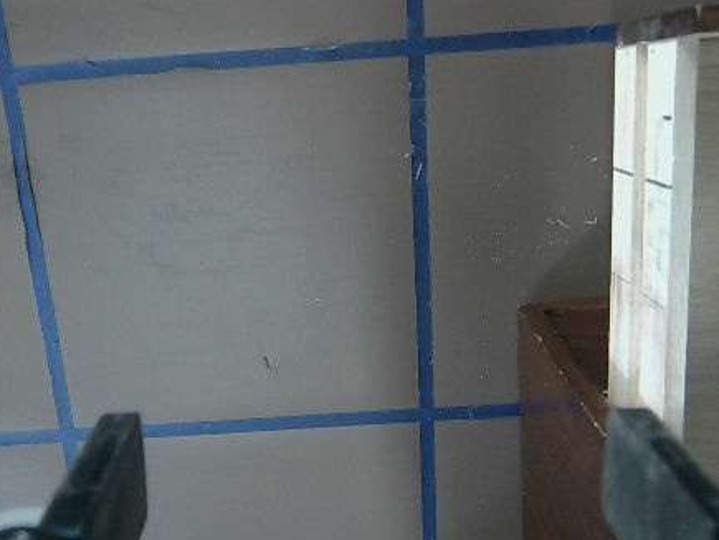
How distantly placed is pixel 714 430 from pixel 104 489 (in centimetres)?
33.5

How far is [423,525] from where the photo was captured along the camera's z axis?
1.773ft

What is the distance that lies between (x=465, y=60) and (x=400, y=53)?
0.037 meters

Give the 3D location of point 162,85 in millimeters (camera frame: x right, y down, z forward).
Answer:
(-114, -107, 438)

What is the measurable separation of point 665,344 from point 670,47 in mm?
116

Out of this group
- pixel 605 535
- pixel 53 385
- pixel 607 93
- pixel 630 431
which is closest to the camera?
pixel 630 431

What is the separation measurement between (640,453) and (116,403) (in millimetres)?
428

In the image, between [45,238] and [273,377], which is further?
[273,377]

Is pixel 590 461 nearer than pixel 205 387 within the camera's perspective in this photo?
Yes

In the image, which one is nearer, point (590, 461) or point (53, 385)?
point (590, 461)

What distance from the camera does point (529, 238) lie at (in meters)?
0.478

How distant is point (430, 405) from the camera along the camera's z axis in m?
0.511

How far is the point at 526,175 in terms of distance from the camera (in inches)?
18.29

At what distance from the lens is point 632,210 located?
0.335 metres

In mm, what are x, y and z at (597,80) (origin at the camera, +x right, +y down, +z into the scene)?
(137, -110, 449)

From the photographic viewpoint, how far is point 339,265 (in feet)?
1.566

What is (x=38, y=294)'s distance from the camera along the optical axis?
18.71 inches

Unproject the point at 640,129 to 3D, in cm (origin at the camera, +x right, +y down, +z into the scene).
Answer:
(11.5, -5.8, 32.1)

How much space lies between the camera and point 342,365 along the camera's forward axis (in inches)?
19.65

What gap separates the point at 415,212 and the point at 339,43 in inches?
4.32

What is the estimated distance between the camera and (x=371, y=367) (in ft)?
1.642

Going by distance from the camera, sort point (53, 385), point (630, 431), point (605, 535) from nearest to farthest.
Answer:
point (630, 431), point (605, 535), point (53, 385)

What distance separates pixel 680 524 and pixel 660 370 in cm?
22.2
